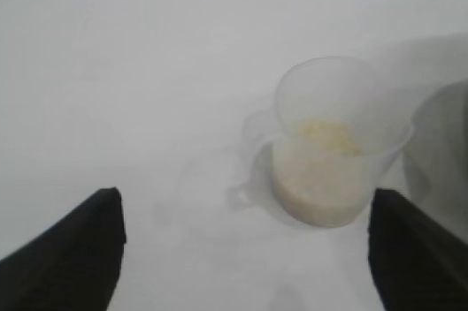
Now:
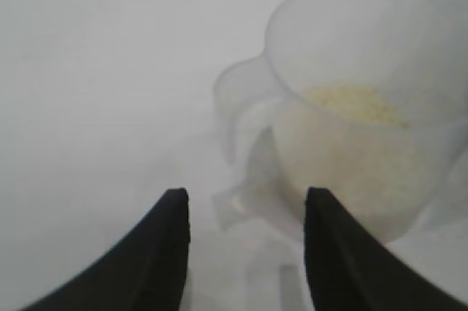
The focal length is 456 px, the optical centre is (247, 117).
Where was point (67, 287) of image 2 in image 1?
on the gripper
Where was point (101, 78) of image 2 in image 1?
[145, 99]
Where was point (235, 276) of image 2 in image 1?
[242, 242]
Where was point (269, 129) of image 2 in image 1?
[270, 146]
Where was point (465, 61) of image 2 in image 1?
[408, 106]
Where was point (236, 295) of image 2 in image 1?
[242, 253]
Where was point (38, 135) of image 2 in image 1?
[102, 139]
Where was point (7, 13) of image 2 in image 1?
[69, 41]
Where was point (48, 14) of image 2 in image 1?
[101, 45]
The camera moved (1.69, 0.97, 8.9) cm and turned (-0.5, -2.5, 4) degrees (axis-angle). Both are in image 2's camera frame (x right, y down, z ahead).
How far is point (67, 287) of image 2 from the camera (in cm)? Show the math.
In image 1: it moves with the camera, so can't triangulate
Depth by eye ≈ 7.5 cm
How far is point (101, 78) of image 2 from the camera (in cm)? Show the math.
In image 1: (145, 99)
Lens distortion: small
With the camera's turn undone = (145, 99) rotated by (0.5, 2.5, -4) degrees = (165, 102)
Shift in x = 165 - 101 = 64 px
Pixels from centre = 165 - 247 = -82 px
Depth = (focal length * move right - pixels from centre * move ahead) / shift = (456 * 1.69 - (-82) * 8.9) / 64 = (770.64 - (-729.8)) / 64 = 1500.44 / 64 = 23.4 cm
